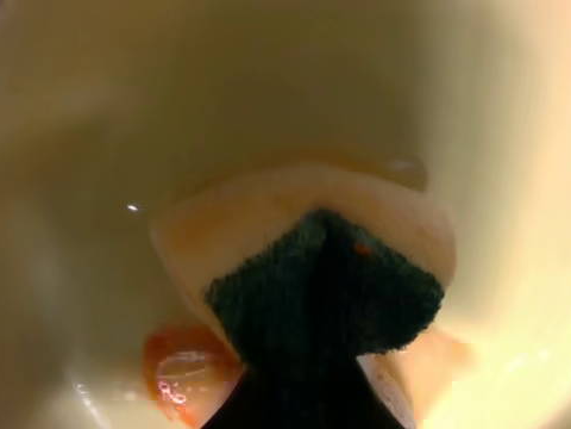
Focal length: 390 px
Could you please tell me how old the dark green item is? Sorry, its age can't be told from the photo.
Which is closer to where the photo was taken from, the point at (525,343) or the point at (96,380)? The point at (96,380)
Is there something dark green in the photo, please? Yes, there is.
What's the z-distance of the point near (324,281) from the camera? 79 mm
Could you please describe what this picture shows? It is a blurry close-up of a dark green, rough-textured piece in front of a pale peach rounded shape, with a shiny reddish-orange item beside it and a smooth, pale yellowish background.
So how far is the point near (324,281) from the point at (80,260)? 53 mm
